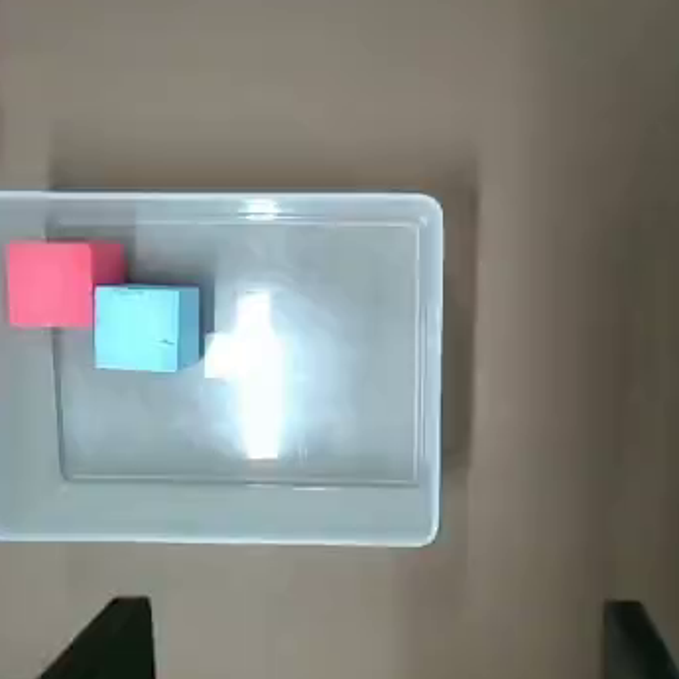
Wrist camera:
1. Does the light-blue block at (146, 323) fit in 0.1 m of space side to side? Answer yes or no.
yes
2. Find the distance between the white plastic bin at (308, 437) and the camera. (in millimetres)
That's 621 mm.
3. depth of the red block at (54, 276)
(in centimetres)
54.2 cm or so.
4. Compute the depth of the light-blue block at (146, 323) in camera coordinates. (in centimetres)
It's about 55.0 cm away.
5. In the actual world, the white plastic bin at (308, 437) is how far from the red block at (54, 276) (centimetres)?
approx 22.4 cm
